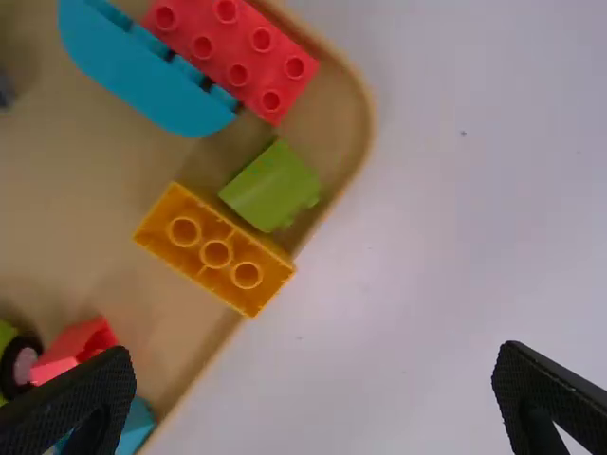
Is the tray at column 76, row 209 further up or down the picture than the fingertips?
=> up
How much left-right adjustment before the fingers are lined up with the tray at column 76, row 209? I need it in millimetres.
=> left: 109
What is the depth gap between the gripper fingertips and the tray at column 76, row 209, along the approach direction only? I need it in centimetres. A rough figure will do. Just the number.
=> 9
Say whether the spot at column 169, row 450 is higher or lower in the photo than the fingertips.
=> lower
